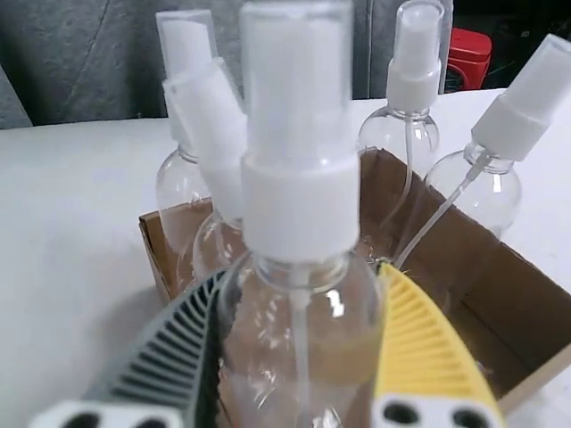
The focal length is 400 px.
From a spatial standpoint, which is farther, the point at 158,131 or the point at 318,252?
the point at 158,131

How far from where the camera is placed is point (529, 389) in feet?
0.552

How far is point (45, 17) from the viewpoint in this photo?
316 millimetres

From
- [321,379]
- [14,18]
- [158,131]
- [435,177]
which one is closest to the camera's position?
[321,379]

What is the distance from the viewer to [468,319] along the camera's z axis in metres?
0.238

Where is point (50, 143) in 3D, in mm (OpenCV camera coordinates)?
(-228, -69, 390)

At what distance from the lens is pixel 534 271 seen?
0.646 ft

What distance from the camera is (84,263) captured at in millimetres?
271

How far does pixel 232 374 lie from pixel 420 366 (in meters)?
0.046

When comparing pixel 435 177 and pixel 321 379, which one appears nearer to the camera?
pixel 321 379

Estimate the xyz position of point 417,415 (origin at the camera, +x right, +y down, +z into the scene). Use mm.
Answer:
(24, 36, 73)

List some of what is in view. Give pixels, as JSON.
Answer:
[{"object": "clear bottle", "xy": [299, 179]}]

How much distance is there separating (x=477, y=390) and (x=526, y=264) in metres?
0.146

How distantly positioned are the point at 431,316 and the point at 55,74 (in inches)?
14.51

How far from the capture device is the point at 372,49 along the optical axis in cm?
43.2

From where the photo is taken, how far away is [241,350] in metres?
0.099

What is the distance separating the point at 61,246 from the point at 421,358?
0.270 m

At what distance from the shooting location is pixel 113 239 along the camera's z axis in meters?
0.292
